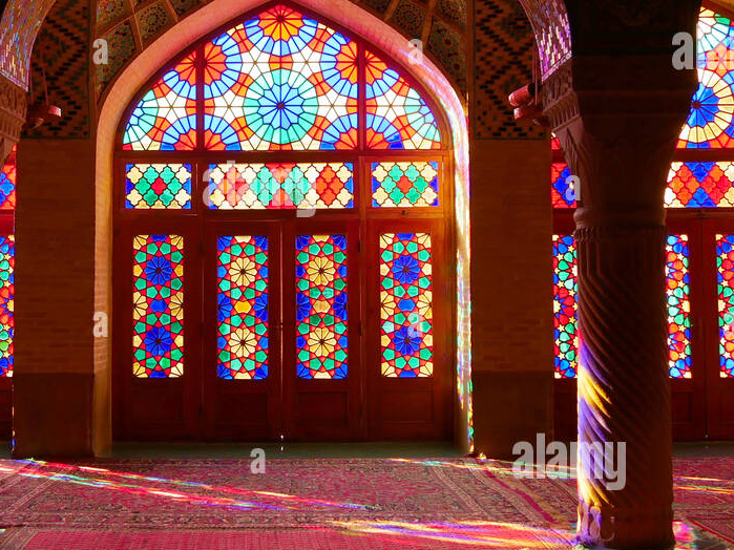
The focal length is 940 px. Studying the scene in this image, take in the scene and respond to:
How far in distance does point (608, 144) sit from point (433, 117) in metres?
4.58

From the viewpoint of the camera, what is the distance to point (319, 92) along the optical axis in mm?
9760

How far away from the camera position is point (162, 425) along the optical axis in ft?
31.0

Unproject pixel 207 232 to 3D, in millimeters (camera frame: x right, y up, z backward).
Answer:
(-1640, 435, -9537)

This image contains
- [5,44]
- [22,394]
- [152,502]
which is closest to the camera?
[5,44]

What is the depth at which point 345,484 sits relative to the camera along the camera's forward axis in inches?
301

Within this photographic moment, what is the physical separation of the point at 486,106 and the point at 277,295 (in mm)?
2781

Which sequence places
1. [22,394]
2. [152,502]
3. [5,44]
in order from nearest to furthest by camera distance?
[5,44], [152,502], [22,394]

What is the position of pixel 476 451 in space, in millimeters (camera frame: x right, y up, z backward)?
(997, -1642, -8996)

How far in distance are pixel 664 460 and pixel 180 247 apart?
553cm

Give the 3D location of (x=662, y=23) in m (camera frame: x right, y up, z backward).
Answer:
(1.66, 1.43, -5.50)

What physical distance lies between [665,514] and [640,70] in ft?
8.13

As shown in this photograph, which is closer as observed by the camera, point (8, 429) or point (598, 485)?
point (598, 485)

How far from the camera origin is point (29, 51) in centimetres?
575

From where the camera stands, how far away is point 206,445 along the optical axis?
9.38 m

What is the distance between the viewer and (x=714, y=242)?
1007cm

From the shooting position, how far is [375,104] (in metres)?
9.84

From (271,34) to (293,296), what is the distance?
2.76 meters

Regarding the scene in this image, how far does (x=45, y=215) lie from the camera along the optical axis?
28.2ft

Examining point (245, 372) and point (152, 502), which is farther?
point (245, 372)

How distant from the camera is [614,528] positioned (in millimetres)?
5429

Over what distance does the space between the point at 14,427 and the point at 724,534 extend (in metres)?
5.90
